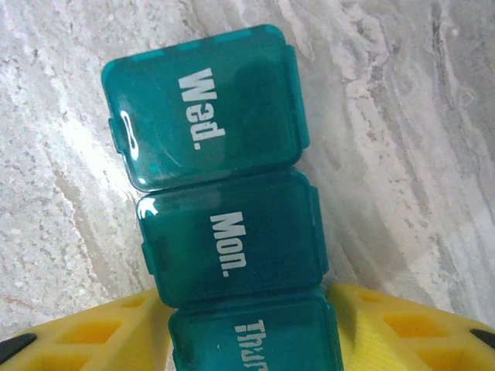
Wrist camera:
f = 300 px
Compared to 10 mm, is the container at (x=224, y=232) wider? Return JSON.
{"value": true}
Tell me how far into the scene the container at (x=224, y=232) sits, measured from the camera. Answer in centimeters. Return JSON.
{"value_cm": 7.4}
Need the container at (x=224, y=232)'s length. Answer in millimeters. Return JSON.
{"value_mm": 45}
